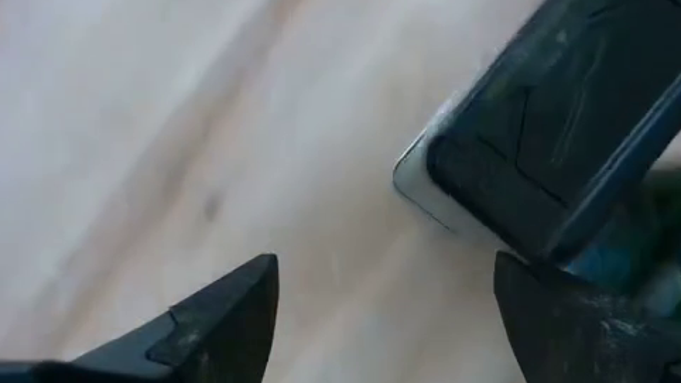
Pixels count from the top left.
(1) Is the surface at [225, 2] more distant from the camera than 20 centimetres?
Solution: no
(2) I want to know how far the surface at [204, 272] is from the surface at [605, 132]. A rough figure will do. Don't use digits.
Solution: thirteen centimetres
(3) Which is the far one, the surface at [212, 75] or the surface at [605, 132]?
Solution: the surface at [212, 75]
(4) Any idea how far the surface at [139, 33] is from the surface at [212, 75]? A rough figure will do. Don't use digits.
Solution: three centimetres
